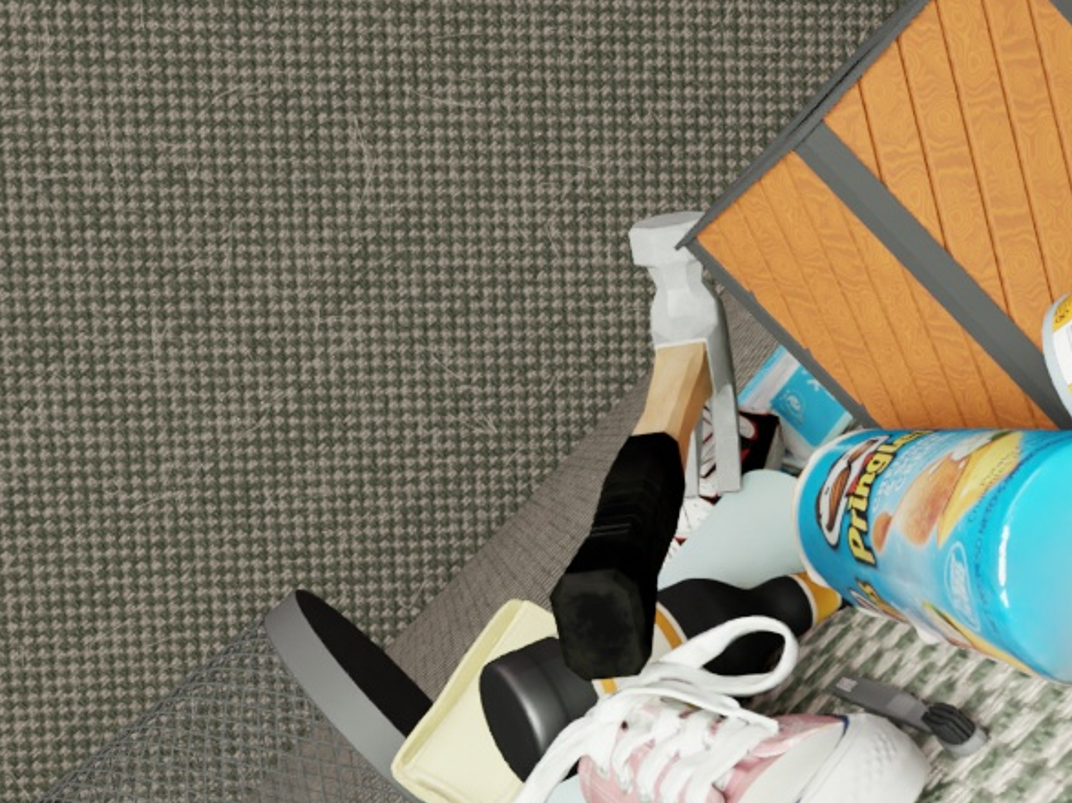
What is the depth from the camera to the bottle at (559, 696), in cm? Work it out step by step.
Edges: (492, 739), (831, 590)
Real size across the line of sight ≈ 16.2 cm
Size in the image = √((831 - 492)² + (739 - 590)²) = 370 px
Focal length ≈ 1680 px
Distance = focal length × real size / size in the image = 1680 × 16.2 / 370 = 73.6 cm
